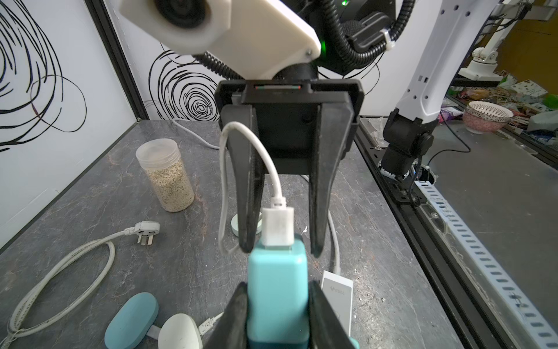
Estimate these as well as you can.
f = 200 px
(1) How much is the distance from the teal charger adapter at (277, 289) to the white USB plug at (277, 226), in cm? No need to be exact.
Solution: 2 centimetres
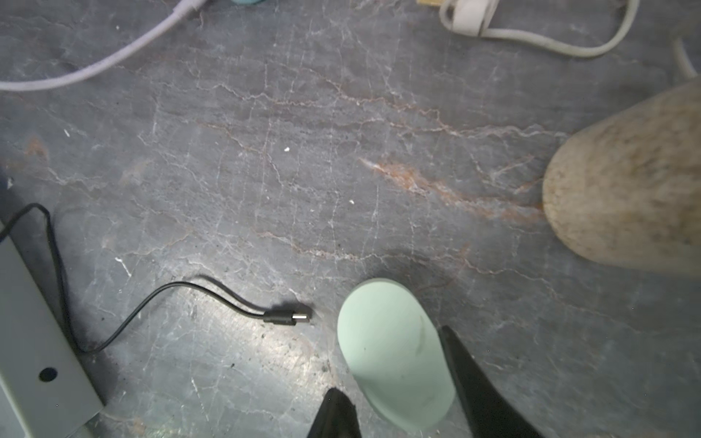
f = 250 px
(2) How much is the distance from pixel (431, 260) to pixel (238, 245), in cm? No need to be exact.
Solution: 11 centimetres
